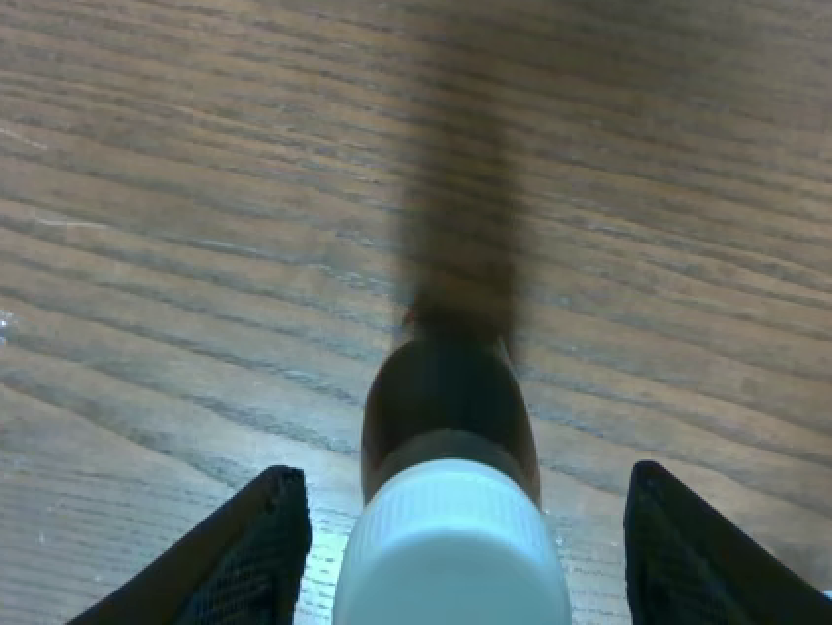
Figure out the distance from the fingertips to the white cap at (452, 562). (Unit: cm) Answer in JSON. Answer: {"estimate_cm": 2.2}
